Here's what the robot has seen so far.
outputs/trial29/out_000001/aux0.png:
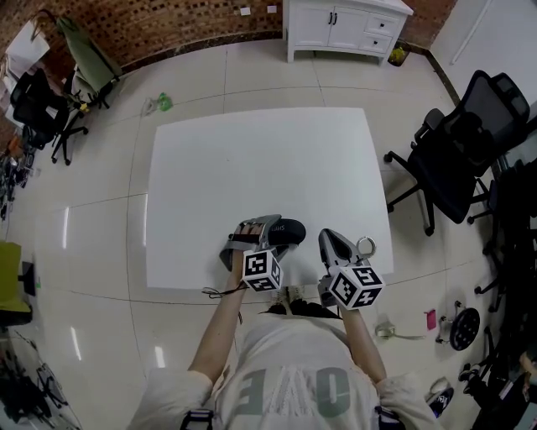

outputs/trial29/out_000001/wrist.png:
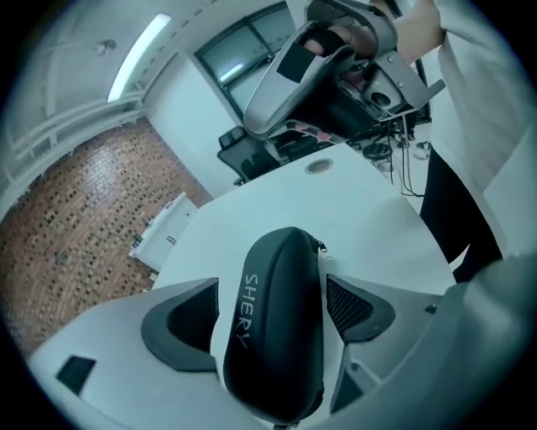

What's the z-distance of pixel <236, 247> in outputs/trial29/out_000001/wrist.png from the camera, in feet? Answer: 0.7 ft
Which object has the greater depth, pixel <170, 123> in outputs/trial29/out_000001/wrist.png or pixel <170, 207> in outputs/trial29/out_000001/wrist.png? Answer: pixel <170, 123> in outputs/trial29/out_000001/wrist.png
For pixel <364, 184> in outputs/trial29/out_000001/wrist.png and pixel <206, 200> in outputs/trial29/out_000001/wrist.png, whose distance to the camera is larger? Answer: pixel <206, 200> in outputs/trial29/out_000001/wrist.png
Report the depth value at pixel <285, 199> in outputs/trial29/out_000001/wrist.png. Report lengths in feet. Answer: 0.8 ft
